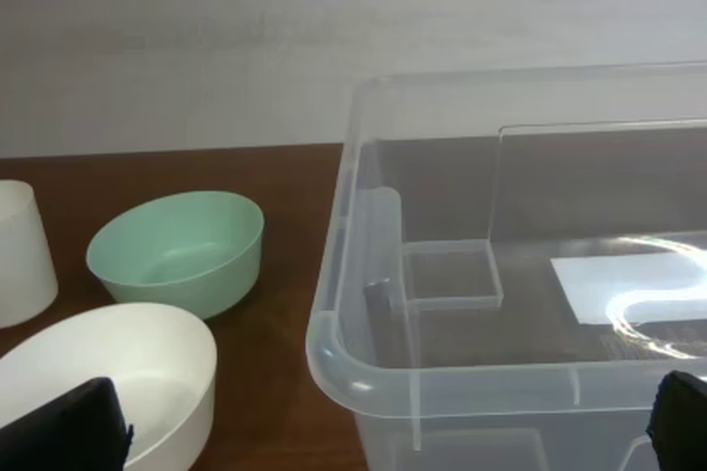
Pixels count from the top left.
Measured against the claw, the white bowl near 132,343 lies left.
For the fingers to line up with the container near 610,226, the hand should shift 163mm to the right.
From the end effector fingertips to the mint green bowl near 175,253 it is 377mm.
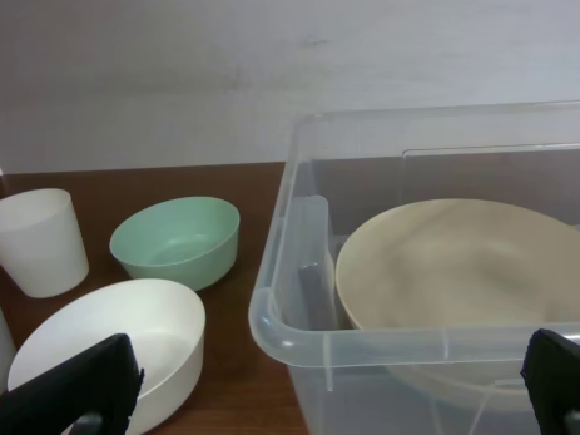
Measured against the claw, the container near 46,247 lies left.
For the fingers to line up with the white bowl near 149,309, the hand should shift 145mm to the left.
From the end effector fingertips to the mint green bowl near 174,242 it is 377mm.
